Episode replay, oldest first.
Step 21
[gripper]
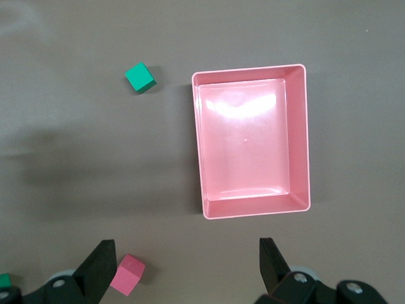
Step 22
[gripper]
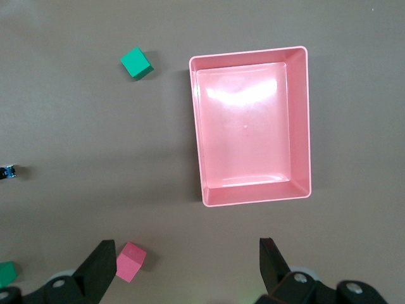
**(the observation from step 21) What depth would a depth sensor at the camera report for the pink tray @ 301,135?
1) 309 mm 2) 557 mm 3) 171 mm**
2

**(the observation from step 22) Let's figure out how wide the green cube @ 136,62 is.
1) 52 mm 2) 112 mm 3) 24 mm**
1

